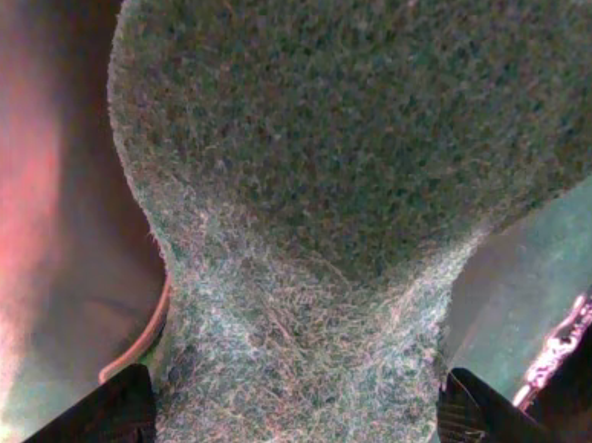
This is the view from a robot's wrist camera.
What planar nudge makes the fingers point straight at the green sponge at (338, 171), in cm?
0.8cm right; 4.6cm up.
